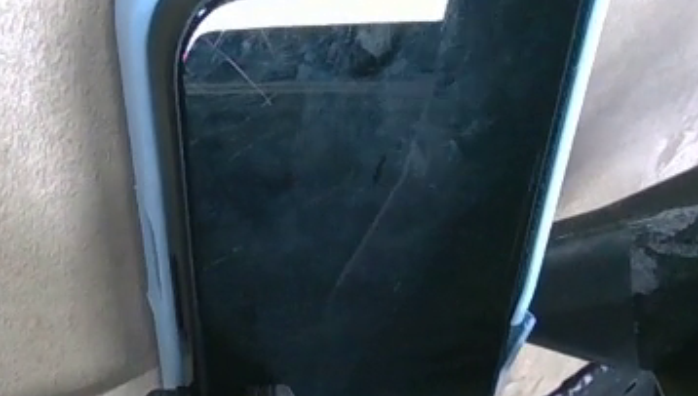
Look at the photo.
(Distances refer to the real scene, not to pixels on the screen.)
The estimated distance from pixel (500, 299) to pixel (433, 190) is 3.6 cm.
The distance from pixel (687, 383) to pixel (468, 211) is 9.9 cm.
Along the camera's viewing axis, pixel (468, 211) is 15.1 cm out.
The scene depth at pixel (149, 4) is 10.8 cm.
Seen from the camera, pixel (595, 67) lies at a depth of 22.8 cm.
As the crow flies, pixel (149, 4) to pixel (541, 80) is 6.7 cm.
